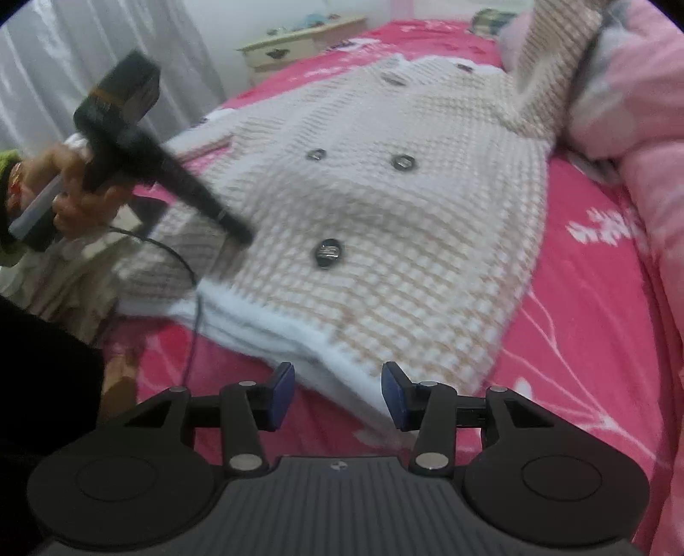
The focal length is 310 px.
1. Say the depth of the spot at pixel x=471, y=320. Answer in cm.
About 19.9 cm.
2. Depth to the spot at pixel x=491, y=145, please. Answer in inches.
About 12.6 in.
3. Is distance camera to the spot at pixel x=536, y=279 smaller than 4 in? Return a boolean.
False
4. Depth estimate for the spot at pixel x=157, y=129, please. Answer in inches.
About 45.2 in.
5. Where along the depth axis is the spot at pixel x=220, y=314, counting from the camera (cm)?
About 26.0 cm.
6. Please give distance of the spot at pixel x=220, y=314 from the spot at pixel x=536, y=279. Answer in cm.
About 26.8 cm.
